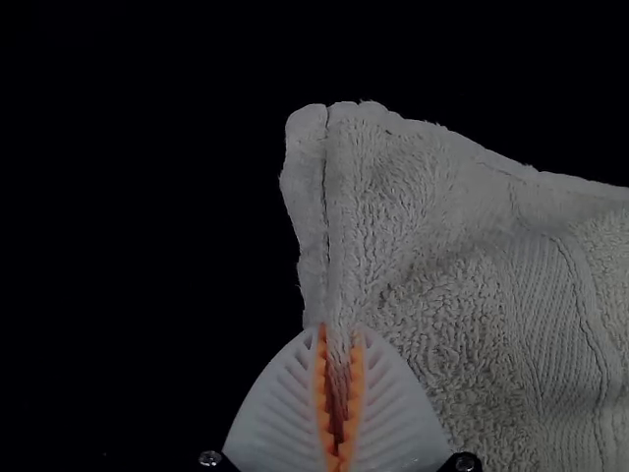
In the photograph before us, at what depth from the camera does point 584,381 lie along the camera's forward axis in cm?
14.8

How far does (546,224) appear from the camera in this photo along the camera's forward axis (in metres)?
0.167

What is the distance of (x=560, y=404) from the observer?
14.7 centimetres

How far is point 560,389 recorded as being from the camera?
0.486 ft

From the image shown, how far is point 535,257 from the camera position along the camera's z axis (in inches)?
6.41

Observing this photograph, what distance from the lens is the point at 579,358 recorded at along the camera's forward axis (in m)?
0.151
